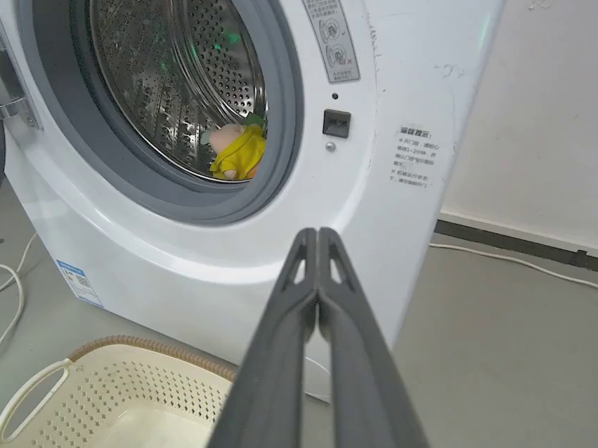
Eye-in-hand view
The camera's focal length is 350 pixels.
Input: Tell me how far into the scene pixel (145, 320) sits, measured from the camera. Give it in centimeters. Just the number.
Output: 63.0
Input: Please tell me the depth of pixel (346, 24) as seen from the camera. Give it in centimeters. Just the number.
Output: 23.8
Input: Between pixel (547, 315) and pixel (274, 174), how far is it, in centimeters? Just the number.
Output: 69.0
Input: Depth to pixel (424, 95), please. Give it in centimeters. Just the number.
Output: 22.7
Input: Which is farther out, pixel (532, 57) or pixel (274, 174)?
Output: pixel (532, 57)
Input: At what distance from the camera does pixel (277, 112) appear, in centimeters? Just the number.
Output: 29.4
